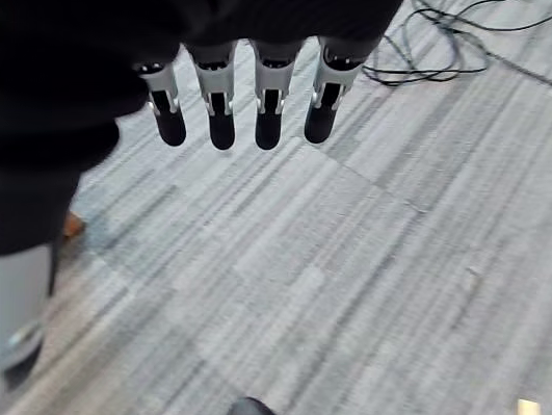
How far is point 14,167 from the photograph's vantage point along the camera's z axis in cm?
10.4

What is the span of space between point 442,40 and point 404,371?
80.9 cm

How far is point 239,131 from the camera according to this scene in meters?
0.767

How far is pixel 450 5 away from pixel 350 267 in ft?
2.637

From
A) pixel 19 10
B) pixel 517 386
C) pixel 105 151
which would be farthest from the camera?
pixel 517 386

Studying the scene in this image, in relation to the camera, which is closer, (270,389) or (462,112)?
(270,389)

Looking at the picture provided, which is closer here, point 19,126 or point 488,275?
point 19,126

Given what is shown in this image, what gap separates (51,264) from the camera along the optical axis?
0.512 ft

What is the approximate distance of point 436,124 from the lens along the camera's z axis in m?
0.766

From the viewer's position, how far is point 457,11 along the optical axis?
909mm

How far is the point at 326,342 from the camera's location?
54.5 centimetres

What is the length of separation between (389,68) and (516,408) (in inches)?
28.99

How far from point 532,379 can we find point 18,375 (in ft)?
2.182

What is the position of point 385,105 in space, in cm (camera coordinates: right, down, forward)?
(25.7, -24.1, 78.8)

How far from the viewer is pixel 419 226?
644 millimetres

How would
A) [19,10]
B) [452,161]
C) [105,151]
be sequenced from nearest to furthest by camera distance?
[19,10], [105,151], [452,161]

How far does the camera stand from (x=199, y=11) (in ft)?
0.231

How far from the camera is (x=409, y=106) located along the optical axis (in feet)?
2.585

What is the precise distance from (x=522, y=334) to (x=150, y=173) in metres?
0.763

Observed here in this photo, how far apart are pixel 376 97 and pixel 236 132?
1.141 ft

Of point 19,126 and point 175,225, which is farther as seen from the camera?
point 175,225

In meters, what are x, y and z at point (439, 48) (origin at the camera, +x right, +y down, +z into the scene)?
(0.416, -0.407, 0.860)

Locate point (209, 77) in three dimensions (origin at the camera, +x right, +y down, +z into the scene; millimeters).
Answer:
(-33, -64, 161)
